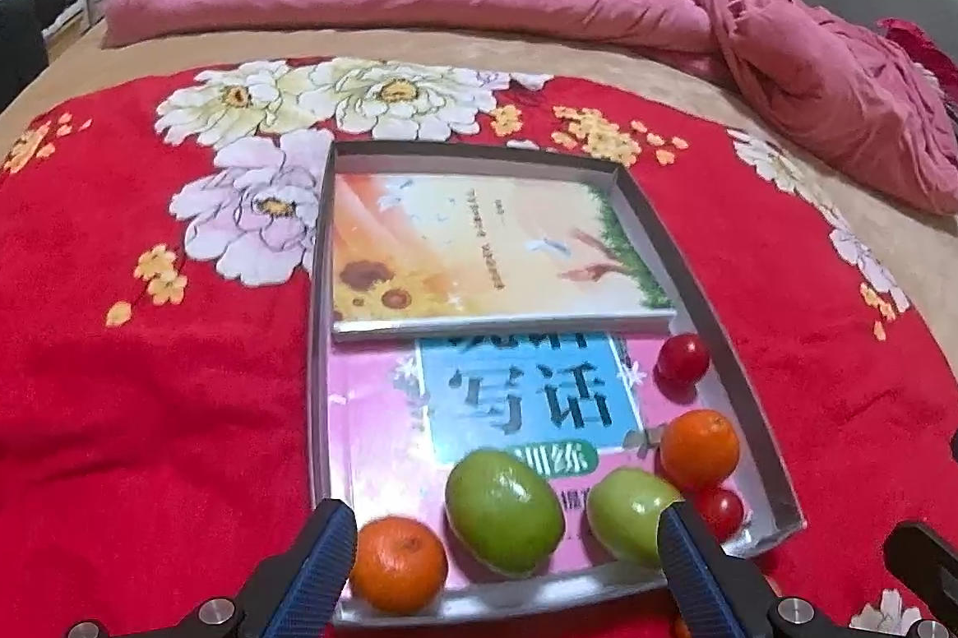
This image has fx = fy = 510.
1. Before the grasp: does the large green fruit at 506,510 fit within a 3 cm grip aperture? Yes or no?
No
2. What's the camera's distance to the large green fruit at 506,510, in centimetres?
18.7
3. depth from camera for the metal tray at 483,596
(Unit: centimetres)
19.7
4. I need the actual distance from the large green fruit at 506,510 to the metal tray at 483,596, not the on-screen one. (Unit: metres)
0.043
